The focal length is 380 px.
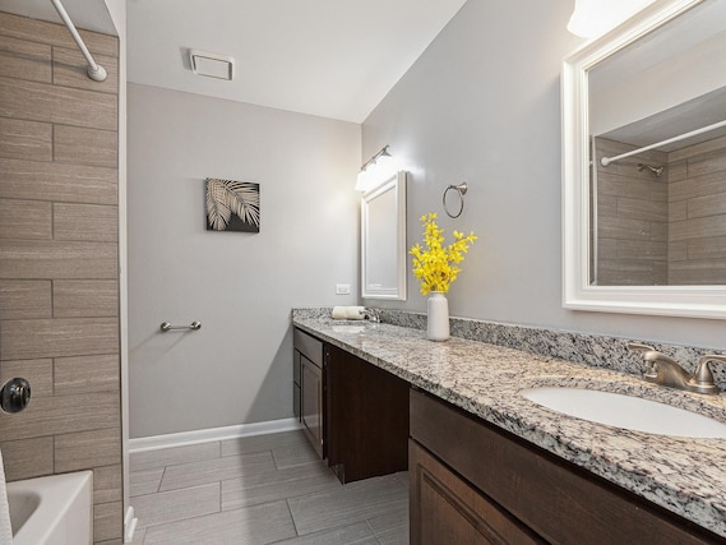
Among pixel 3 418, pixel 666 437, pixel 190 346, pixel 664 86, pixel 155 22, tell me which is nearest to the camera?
pixel 666 437

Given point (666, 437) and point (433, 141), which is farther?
point (433, 141)

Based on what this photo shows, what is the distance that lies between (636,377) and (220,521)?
177 centimetres

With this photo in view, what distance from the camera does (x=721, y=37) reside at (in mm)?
883

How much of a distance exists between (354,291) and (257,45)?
5.84ft

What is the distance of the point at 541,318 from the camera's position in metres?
1.37

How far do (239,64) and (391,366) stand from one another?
2.12 m

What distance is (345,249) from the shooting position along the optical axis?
3.05 m

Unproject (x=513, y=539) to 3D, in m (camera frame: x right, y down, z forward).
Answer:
(0.27, 0.48, 0.67)

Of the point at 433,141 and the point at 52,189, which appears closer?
the point at 52,189

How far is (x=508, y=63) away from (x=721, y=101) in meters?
0.83

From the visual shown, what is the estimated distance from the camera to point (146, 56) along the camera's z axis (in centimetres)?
228

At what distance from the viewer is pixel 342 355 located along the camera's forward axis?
6.40 feet

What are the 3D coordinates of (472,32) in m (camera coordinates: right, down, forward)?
(0.52, -1.12, 1.75)

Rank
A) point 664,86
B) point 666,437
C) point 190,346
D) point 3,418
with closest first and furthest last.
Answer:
1. point 666,437
2. point 664,86
3. point 3,418
4. point 190,346

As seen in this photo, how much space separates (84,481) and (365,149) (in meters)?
2.61

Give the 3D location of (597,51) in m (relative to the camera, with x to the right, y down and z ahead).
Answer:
(0.74, -0.69, 1.16)

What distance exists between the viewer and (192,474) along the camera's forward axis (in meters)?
2.18

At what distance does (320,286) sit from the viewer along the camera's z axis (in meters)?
2.97

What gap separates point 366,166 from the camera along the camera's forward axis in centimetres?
279

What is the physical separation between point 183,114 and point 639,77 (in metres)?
2.63

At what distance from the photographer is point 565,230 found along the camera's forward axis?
125 cm

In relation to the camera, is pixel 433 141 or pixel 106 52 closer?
pixel 106 52
